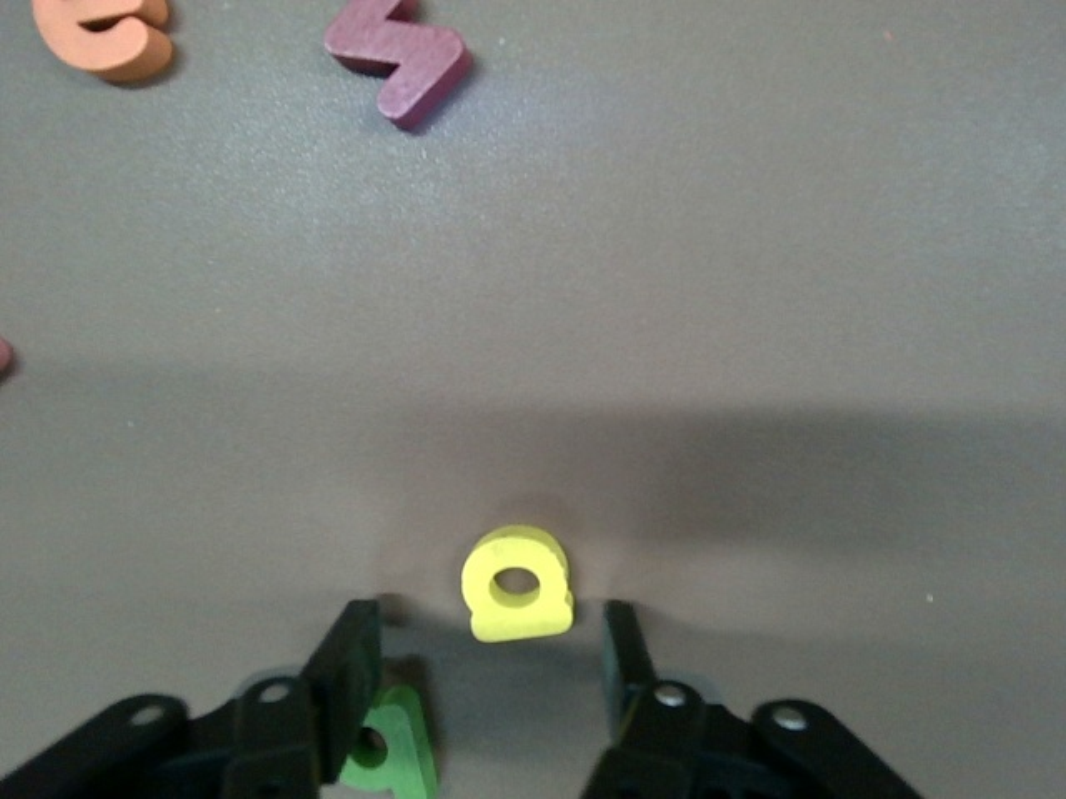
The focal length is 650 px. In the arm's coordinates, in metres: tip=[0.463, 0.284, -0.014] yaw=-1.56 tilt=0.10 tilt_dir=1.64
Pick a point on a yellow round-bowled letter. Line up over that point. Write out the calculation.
Yellow round-bowled letter: pixel (518, 585)
Where the gripper would land: (494, 636)
Offset right in the image ≈ 0.007 m
Offset up in the image ≈ 0.016 m
Image right, in the arm's axes = (cos(yaw), sin(yaw)) = (cos(-1.56), sin(-1.56)) = (0.011, -1.000)
Image up, in the arm's axes = (-sin(yaw), cos(yaw)) = (1.000, 0.011)
Move = offset right × image right + offset up × image up = 0.007 × (0.011, -1.000) + 0.016 × (1.000, 0.011) = (0.016, -0.007) m
Goal = tip + move = (0.463, 0.284) + (0.016, -0.007) = (0.479, 0.277) m
Length of the move = √(0.016² + (-0.007)²) = 0.017 m
Lined up before the move (within 0.02 m)? 0.017 < 0.02, so yes
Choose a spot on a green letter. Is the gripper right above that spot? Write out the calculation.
Green letter: pixel (390, 751)
Where the gripper would land: (494, 636)
Offset right in the image ≈ -0.025 m
Offset up in the image ≈ -0.025 m
Image right, in the arm's axes = (cos(yaw), sin(yaw)) = (cos(-1.56), sin(-1.56)) = (0.011, -1.000)
Image up, in the arm's axes = (-sin(yaw), cos(yaw)) = (1.000, 0.011)
Move = offset right × image right + offset up × image up = -0.025 × (0.011, -1.000) + (-0.025) × (1.000, 0.011) = (-0.025, 0.025) m
Goal = tip + move = (0.463, 0.284) + (-0.025, 0.025) = (0.438, 0.309) m
Length of the move = √((-0.025)² + 0.025²) = 0.035 m
Lined up (within 0.02 m)? 0.035 ≥ 0.02, so no
